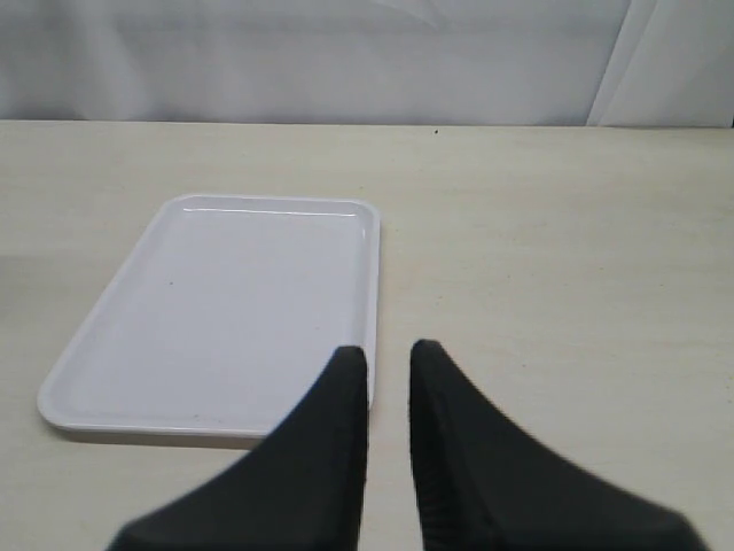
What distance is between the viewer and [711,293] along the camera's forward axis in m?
0.442

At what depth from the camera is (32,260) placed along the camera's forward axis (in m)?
0.460

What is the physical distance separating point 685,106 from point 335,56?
1.389ft

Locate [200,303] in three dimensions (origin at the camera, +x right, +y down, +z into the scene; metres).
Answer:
(-0.123, 0.038, 0.422)

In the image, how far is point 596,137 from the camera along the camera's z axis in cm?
69.1

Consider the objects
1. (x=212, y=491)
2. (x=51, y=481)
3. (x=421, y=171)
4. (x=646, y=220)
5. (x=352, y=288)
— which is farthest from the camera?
(x=421, y=171)

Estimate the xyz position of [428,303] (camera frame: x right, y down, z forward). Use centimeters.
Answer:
(4.7, 3.8, 42.4)

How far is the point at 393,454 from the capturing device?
0.323 meters

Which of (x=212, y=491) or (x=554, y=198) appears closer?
(x=212, y=491)

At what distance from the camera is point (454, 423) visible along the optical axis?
0.271 feet

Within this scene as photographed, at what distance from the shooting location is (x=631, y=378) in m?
0.369

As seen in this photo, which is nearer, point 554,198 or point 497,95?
point 554,198

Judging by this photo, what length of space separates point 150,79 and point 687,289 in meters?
0.622

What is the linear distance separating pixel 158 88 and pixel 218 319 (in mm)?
418

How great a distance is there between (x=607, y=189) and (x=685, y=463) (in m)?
0.321

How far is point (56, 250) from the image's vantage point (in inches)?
18.57

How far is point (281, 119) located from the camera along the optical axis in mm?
722

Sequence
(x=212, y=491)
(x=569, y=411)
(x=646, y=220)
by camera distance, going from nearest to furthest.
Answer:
(x=212, y=491) → (x=569, y=411) → (x=646, y=220)

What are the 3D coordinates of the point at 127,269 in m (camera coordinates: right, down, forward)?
(-0.185, 0.013, 0.442)

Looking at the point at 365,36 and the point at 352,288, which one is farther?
the point at 365,36

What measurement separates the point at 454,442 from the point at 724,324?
41.8cm

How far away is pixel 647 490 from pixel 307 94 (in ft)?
1.820

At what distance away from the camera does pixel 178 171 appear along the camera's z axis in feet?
1.963
